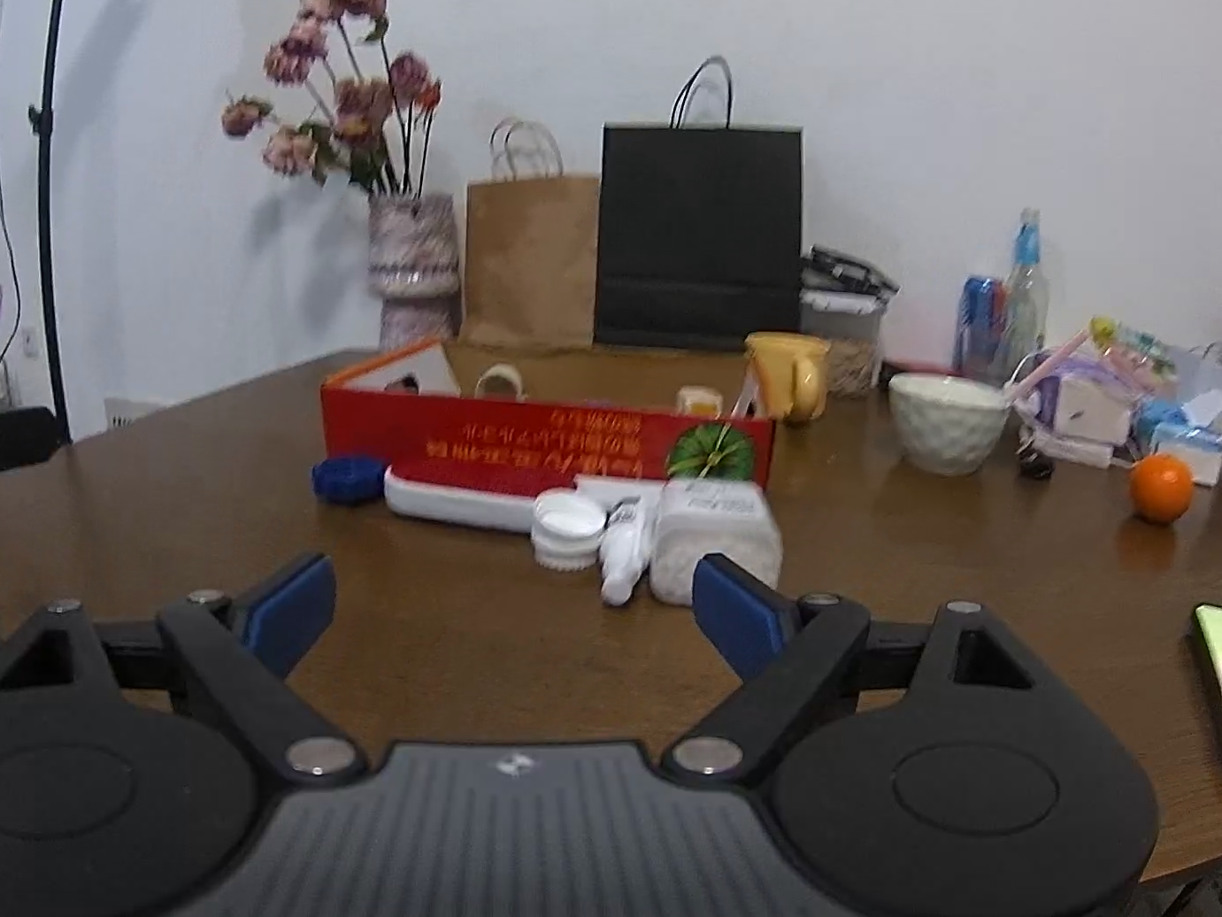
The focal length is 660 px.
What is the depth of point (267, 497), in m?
0.45
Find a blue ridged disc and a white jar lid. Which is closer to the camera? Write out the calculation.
Blue ridged disc: at (348, 479), depth ~ 44.0 cm
White jar lid: at (568, 528), depth ~ 35.6 cm
Depths: 35.6 < 44.0
Closer: white jar lid
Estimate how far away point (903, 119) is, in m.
0.72
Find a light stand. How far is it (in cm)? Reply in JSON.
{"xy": [44, 121], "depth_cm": 80.1}
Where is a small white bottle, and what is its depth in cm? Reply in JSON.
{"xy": [623, 550], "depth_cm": 32.9}
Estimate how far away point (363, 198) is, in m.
1.03
